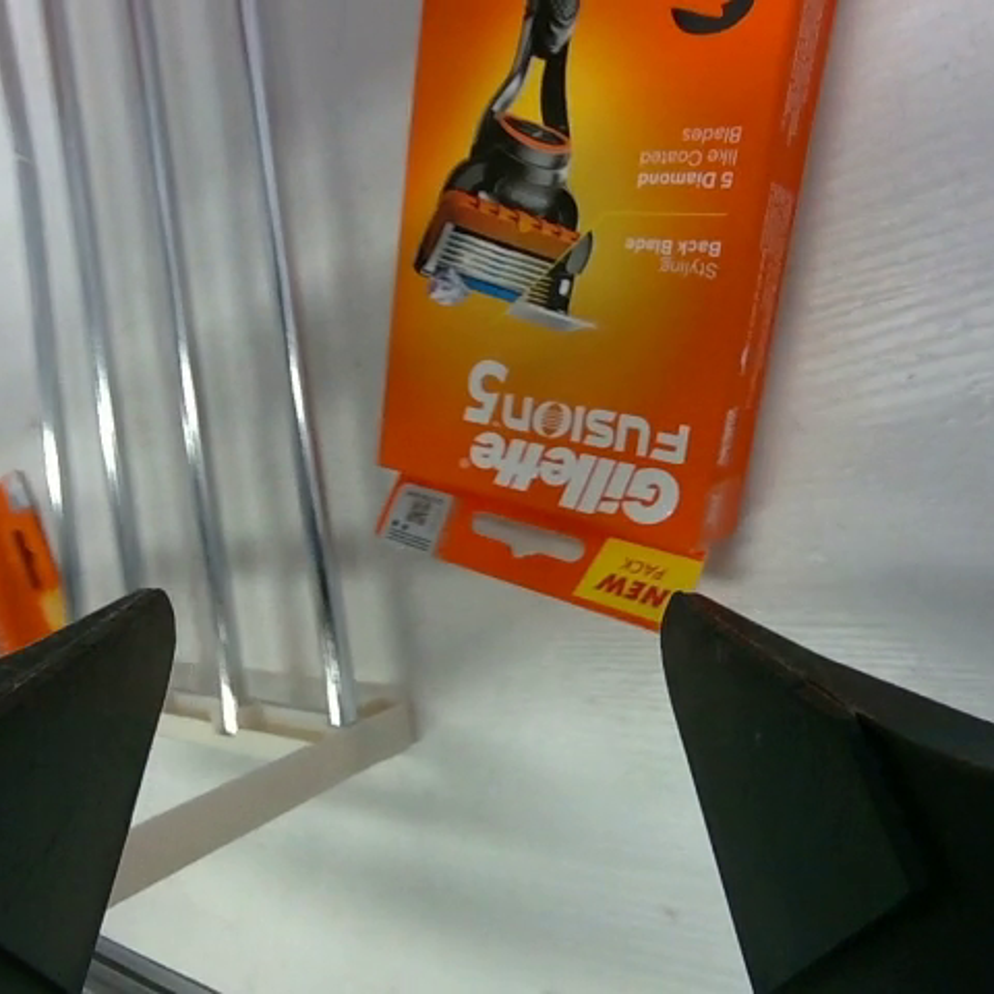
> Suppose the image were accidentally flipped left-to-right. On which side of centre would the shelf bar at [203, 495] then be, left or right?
Right.
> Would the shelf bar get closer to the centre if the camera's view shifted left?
Yes.
